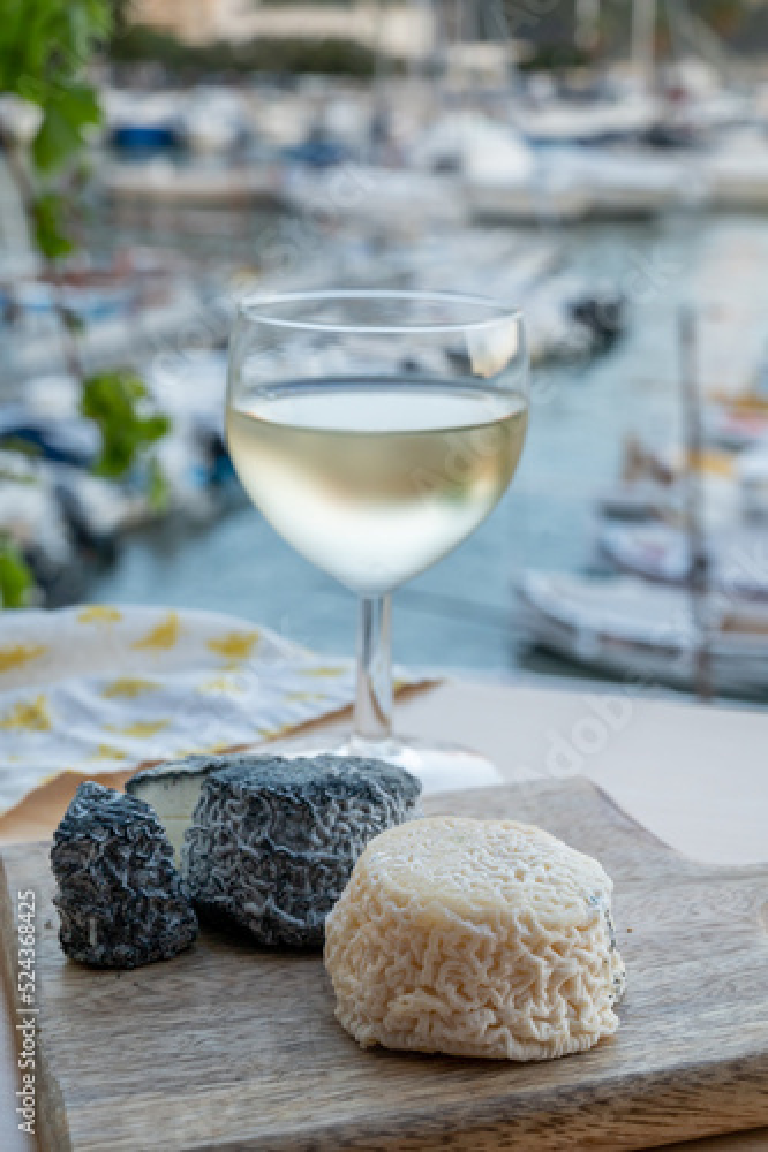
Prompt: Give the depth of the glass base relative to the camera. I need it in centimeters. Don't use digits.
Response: sixty-eight centimetres

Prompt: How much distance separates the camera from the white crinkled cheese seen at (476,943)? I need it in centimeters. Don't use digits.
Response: fifty centimetres

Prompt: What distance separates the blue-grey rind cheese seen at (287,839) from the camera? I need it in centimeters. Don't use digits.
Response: fifty-five centimetres

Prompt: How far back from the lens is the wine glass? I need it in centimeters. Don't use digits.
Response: sixty-three centimetres

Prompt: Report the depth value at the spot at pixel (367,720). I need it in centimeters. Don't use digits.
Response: sixty-eight centimetres

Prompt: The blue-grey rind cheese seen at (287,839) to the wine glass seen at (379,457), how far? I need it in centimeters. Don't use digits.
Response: thirteen centimetres

